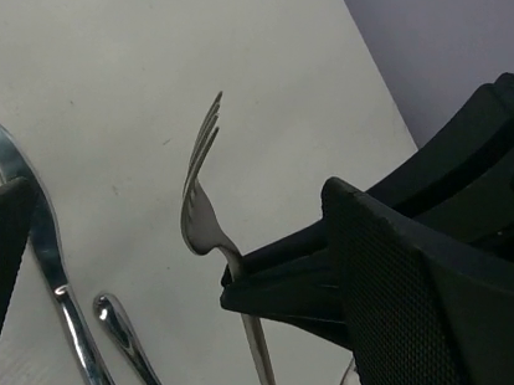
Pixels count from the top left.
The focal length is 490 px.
Operator: Is the knife at [11, 164] leftward or rightward of the gripper?
Robot: left
Operator: Find the left/right offset of the silver fork at [202, 232] relative to the tips of the gripper. No need to be exact. Say it as you would aloud.
Robot: right ten millimetres
Operator: Tell me the along-axis distance from the gripper's tips to the knife at [11, 164]. No need to be exact. Say it as you would aloud.
Robot: ninety-seven millimetres
Operator: Along the approach axis only, how far from the fingertips to the silver fork at [202, 232]? No need to be exact. Say it as you would aloud.
Robot: six millimetres
